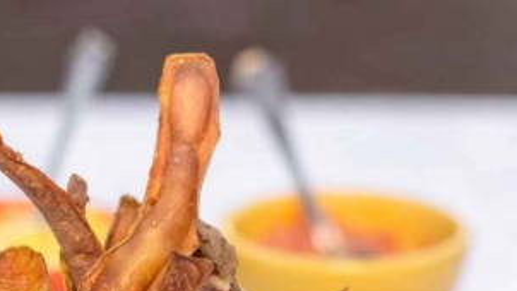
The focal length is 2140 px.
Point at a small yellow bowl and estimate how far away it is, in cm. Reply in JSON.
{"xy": [356, 274], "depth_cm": 64.3}
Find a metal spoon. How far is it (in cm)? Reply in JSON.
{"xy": [273, 106], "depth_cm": 73.9}
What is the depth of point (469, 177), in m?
0.845
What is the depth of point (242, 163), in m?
0.869
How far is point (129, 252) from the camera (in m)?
0.478
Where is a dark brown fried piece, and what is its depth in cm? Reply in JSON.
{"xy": [124, 281], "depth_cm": 47.8}
